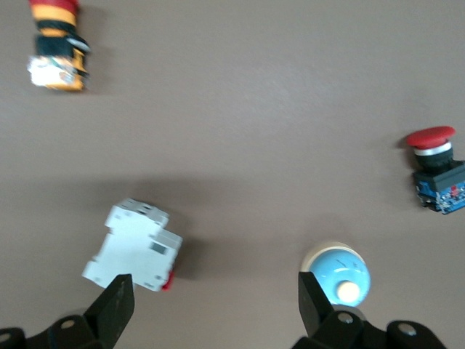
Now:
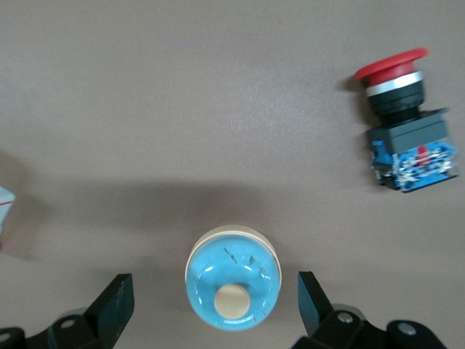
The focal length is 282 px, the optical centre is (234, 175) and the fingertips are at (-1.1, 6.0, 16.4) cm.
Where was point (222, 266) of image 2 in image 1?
[338, 270]
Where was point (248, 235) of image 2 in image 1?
[346, 249]
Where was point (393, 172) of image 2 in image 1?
[436, 202]
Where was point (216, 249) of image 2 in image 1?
[331, 260]
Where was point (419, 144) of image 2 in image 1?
[452, 185]
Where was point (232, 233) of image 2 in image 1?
[336, 247]
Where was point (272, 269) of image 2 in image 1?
[366, 270]
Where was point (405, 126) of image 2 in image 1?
[443, 174]
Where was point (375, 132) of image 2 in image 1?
[421, 177]
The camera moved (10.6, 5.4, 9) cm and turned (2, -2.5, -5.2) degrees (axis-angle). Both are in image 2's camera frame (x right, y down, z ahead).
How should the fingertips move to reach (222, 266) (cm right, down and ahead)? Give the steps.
In image 1: (338, 270)
Lens distortion: small
Without the rotation = (338, 270) rotated by (-2, 2.5, 5.2) degrees = (344, 293)
Parallax in x = 344 - 222 = 122 px
Pixels from centre = 344 - 234 = 110 px
Depth = (focal length * move right - pixels from centre * move ahead) / parallax = (282 * 10.6 - 110 * 9) / 122 = (2989.2 - 990) / 122 = 1999.2 / 122 = 16.4 cm
Right of the camera = (x - centre x) * depth / focal length = (222 - 234) * 16.4 / 282 = -0.7 cm
Down from the camera = (y - centre y) * depth / focal length = (266 - 175) * 16.4 / 282 = 5.3 cm
Offset = (right, down, depth) - fingertips = (-0.7, 5.3, 16.4) - (-1.1, 6.0, 16.4) = (0.4, -0.7, 0.0) cm
Between the fingers? yes
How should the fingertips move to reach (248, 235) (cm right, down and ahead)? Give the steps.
In image 1: (346, 249)
Lens distortion: small
Without the rotation = (346, 249) rotated by (-2, 2.5, 5.2) degrees = (354, 272)
Parallax in x = 354 - 248 = 106 px
Pixels from centre = 354 - 234 = 120 px
Depth = (focal length * move right - pixels from centre * move ahead) / parallax = (282 * 10.6 - 120 * 9) / 106 = (2989.2 - 1080) / 106 = 1909.2 / 106 = 18.0 cm
Right of the camera = (x - centre x) * depth / focal length = (248 - 234) * 18.0 / 282 = 0.9 cm
Down from the camera = (y - centre y) * depth / focal length = (235 - 175) * 18.0 / 282 = 3.8 cm
Offset = (right, down, depth) - fingertips = (0.9, 3.8, 18.0) - (-1.1, 6.0, 16.4) = (2.0, -2.2, 1.6) cm
Between the fingers? no
